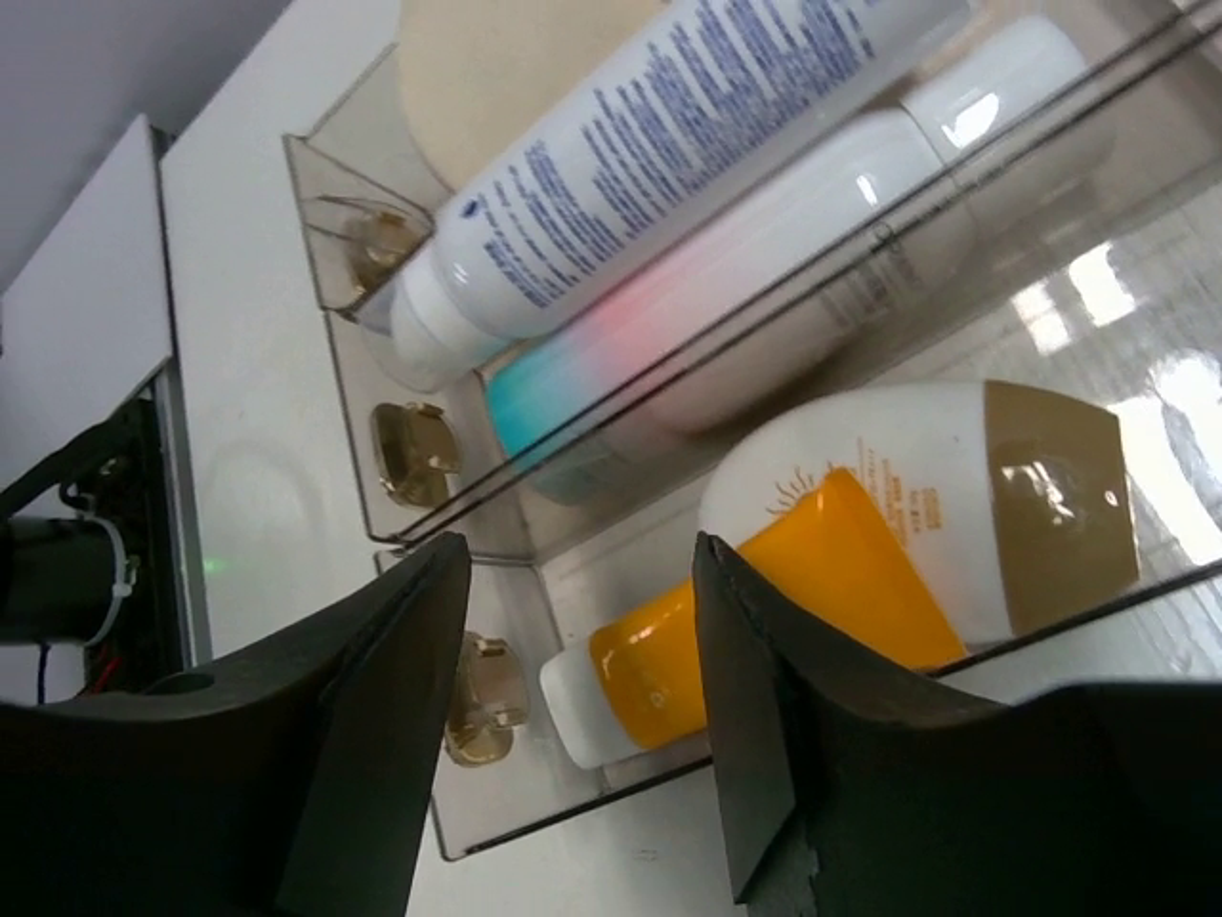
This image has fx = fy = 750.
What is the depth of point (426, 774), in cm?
11.2
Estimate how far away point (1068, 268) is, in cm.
17.6
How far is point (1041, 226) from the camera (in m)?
0.180
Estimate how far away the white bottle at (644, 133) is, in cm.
16.4
